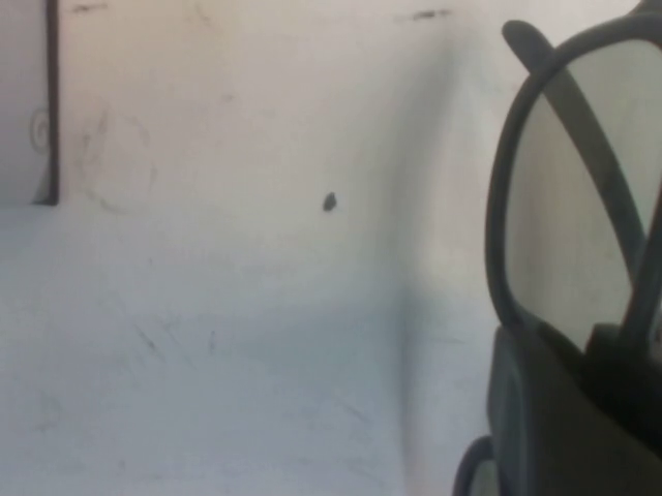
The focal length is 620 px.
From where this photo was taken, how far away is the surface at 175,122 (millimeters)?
156 millimeters

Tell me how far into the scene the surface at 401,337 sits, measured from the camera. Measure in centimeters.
16.2 centimeters

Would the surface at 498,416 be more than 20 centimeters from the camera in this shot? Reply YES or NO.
NO

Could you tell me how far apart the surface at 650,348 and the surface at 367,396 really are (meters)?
0.077 meters

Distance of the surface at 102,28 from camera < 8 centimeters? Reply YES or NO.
NO

